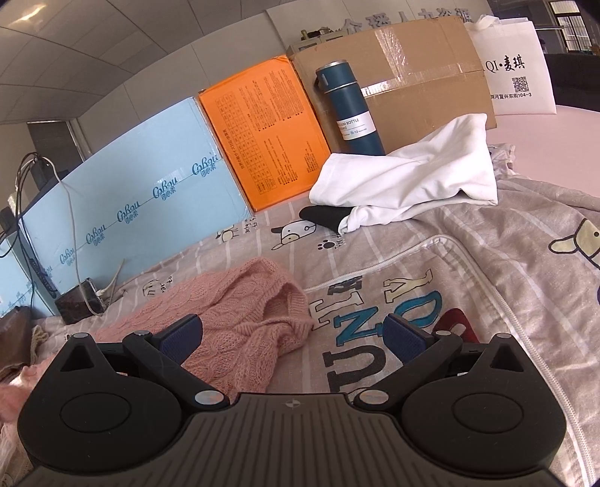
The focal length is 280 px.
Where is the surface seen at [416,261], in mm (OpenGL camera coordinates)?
(110, -10, -226)

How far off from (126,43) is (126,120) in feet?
4.692

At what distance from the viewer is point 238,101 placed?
501 millimetres

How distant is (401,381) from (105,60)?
3.864 metres

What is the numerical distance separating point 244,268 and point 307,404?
24.9 cm

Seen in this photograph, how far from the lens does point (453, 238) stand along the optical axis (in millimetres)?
218

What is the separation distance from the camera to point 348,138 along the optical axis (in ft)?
1.566

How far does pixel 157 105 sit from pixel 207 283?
13.807 ft

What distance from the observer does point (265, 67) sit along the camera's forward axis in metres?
0.470

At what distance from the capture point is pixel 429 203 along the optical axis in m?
0.269

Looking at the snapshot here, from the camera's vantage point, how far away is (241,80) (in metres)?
0.481

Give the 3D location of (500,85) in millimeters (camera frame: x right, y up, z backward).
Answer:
(546, 428, -475)

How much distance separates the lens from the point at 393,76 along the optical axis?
464 mm

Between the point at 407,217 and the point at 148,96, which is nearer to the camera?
the point at 407,217

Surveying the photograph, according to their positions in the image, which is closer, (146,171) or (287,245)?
(287,245)

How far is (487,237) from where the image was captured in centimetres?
18.2

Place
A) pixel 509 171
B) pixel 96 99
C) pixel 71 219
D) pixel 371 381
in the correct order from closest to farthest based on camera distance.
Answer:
pixel 371 381 < pixel 509 171 < pixel 71 219 < pixel 96 99

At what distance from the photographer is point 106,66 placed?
7.742 feet

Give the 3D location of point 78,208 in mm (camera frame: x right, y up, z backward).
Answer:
(-420, 82, -434)

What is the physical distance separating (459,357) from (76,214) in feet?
2.007

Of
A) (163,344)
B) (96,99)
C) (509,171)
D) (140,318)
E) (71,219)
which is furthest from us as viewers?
(96,99)

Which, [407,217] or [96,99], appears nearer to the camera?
[407,217]

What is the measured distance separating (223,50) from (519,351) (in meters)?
4.420
